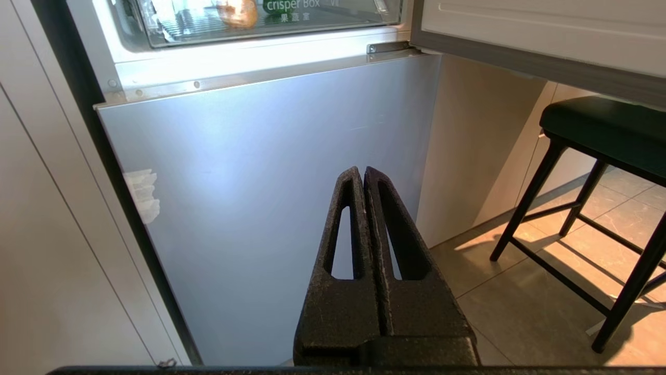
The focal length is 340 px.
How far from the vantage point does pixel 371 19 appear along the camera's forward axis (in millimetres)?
665

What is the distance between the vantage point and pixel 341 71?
0.594 m

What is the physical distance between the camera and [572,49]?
16.85 inches

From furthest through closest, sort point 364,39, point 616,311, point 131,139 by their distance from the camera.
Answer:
point 616,311, point 364,39, point 131,139

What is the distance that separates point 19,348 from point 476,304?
117.9cm

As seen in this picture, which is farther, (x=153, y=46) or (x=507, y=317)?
(x=507, y=317)

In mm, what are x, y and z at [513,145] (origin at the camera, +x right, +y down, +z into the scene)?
(623, -149, 1165)

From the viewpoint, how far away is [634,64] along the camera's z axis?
0.382 meters

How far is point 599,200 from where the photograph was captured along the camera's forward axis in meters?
1.617

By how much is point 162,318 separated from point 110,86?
523 millimetres

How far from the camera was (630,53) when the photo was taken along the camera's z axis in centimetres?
38.1

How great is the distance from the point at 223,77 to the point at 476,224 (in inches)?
43.47

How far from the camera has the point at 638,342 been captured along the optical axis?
3.350 feet

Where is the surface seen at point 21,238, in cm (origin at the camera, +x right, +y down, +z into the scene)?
(-50.2, 8.0, 54.1)

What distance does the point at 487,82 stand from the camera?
928mm

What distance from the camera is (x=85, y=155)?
53.4 centimetres

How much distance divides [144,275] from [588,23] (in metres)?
0.838

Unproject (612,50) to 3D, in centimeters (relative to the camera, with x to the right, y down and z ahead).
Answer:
(32.8, -16.3, 39.4)

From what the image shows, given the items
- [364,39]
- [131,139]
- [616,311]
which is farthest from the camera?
[616,311]

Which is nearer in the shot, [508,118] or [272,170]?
[272,170]

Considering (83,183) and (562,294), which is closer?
(83,183)

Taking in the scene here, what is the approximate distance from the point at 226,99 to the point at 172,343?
632 millimetres

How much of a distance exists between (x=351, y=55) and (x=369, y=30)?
0.057m
